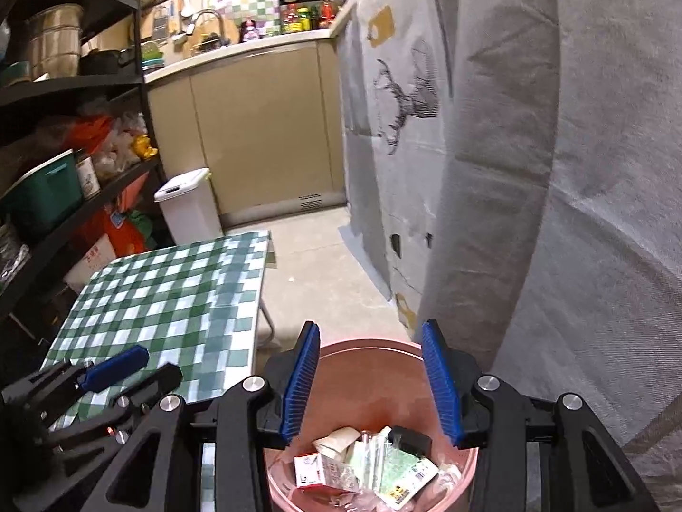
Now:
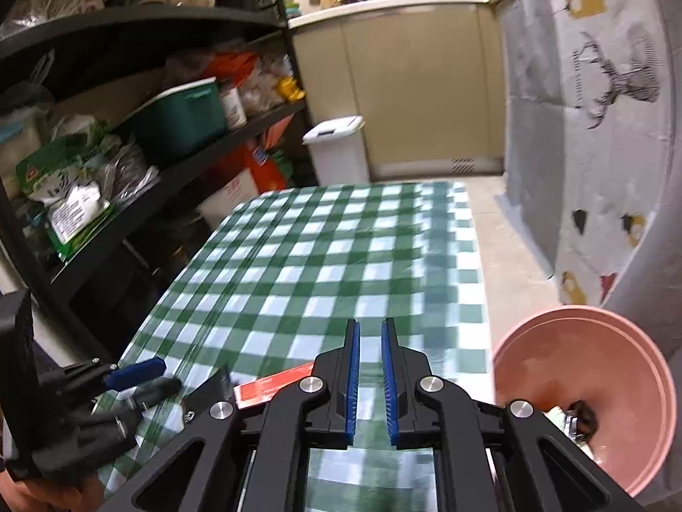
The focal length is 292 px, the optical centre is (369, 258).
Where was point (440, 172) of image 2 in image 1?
[290, 211]
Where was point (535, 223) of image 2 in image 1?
[371, 249]
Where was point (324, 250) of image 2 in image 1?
[145, 313]
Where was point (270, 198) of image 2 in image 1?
[117, 264]
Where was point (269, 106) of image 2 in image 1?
[125, 166]
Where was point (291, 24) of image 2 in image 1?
[147, 79]
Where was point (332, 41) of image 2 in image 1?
[182, 94]
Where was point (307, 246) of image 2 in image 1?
[135, 310]
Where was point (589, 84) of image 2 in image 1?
[385, 111]
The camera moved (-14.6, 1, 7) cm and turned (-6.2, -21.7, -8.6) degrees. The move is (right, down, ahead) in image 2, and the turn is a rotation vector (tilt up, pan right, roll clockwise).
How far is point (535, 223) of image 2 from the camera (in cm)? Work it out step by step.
Match in image 1: (371, 249)
Lens distortion: too large to triangulate
Depth ≈ 78.1 cm
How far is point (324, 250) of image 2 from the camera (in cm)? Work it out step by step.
Match in image 1: (145, 313)
Lens distortion: too large to triangulate
Depth ≈ 41.5 cm
